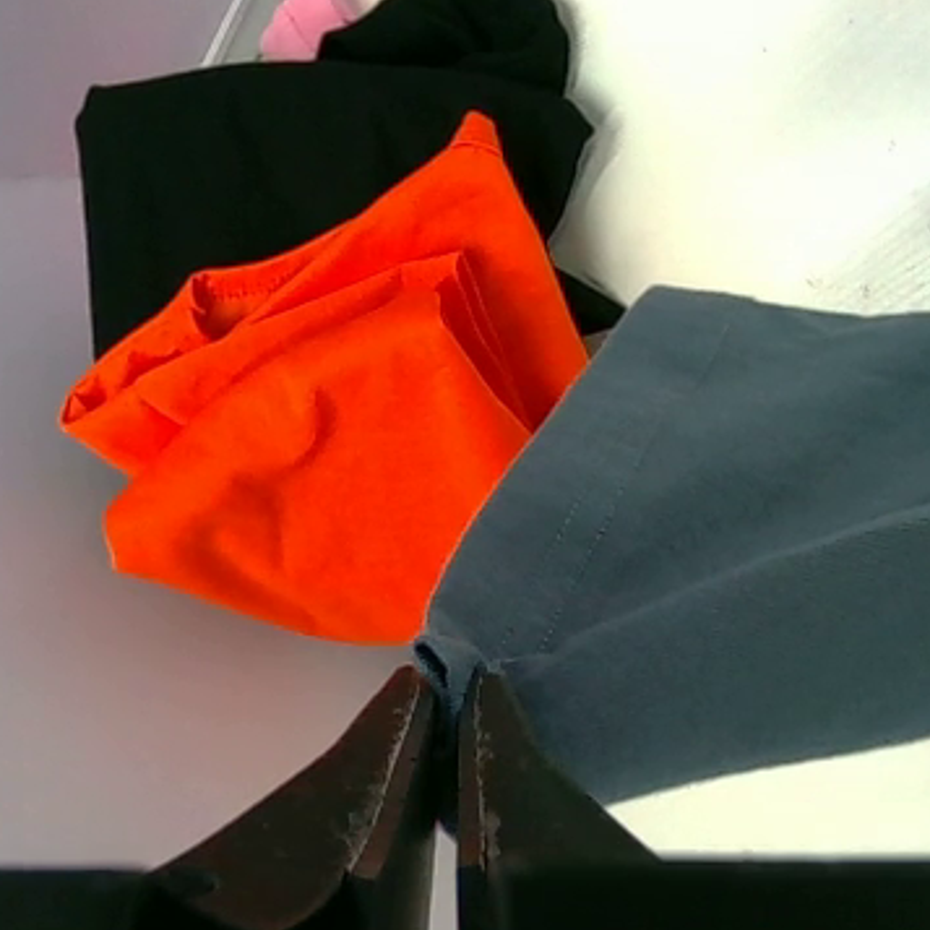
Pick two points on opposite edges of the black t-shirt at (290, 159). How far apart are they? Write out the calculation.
True span ≈ 19.5 cm
Edge pixels: (85, 212), (569, 88)
Span in the image = √((569 - 85)² + (212 - 88)²) = 500 px
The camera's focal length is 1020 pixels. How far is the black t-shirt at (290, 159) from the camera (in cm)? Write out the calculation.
Distance from the camera = focal length · true span / span in the image = 1020 · 19.5 / 500 = 39.8 cm
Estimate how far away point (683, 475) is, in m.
0.185
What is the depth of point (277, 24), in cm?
42.4
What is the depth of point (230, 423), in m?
0.375
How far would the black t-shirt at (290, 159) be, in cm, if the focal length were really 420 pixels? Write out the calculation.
Distance from the camera = focal length · true span / span in the image = 420 · 19.5 / 500 = 16.4 cm
